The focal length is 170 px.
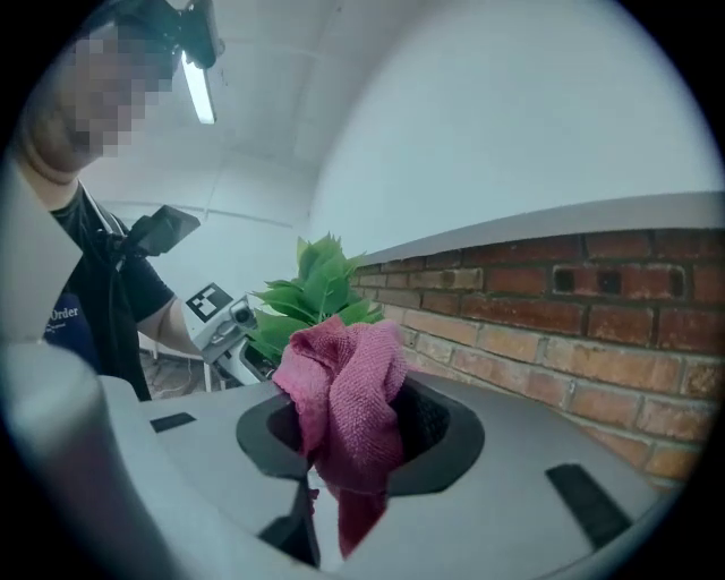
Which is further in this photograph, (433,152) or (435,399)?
(433,152)

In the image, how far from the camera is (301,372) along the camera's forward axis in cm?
8.2

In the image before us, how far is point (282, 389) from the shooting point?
0.073 metres

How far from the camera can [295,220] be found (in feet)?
7.724

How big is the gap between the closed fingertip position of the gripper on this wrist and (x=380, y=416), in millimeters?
40

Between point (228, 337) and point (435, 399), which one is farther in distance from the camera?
point (228, 337)

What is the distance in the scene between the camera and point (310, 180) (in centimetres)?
238.2

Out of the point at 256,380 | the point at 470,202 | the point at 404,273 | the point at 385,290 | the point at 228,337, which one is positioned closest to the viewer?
the point at 256,380

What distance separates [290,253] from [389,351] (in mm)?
2563

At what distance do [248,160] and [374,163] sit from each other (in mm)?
2689

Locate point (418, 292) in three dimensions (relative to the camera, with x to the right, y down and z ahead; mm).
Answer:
(173, 14, 491)

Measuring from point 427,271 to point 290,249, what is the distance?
2306 millimetres

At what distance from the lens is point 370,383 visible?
75mm

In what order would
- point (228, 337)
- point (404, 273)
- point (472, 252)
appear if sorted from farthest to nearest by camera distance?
point (404, 273)
point (472, 252)
point (228, 337)

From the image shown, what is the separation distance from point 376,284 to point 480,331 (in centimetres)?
46.3

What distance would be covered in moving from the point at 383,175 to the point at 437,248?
0.305 m

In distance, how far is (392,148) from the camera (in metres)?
0.442

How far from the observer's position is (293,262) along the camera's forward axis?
7.867ft

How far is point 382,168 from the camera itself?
1.601ft

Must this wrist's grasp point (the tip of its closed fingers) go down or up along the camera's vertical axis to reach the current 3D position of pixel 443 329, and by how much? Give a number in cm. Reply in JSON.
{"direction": "down", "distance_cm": 4.8}

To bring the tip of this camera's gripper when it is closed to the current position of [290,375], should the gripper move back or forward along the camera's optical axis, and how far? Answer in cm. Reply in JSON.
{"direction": "back", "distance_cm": 2.8}

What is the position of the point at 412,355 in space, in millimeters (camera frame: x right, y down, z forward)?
(154, 196, 470)

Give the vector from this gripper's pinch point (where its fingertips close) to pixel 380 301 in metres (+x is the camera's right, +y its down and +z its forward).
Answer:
(0.087, 0.002, 0.570)

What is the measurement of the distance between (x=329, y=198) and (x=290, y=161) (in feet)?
6.007

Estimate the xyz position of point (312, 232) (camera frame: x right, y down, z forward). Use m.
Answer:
(-0.513, -0.593, 1.749)

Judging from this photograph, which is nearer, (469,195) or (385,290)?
(469,195)

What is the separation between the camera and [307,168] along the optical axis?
234.1cm
